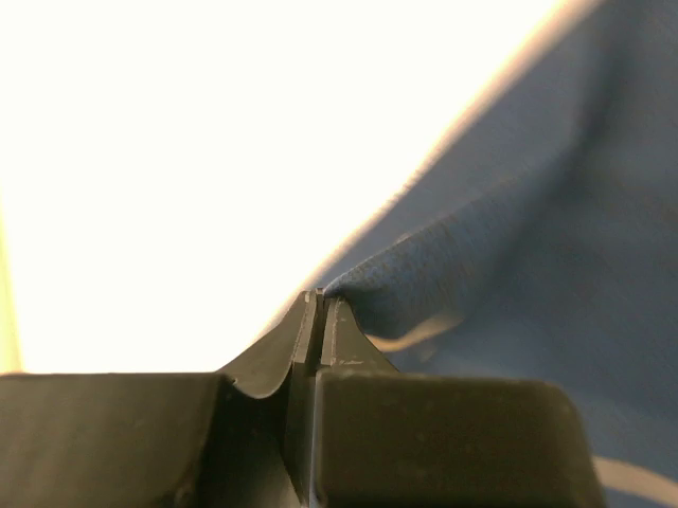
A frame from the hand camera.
The forward distance from the fingertips along the tool axis to the cloth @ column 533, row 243 is 5 centimetres.
The left/right gap between the gripper fingers and the cloth measures 10 centimetres to the right.
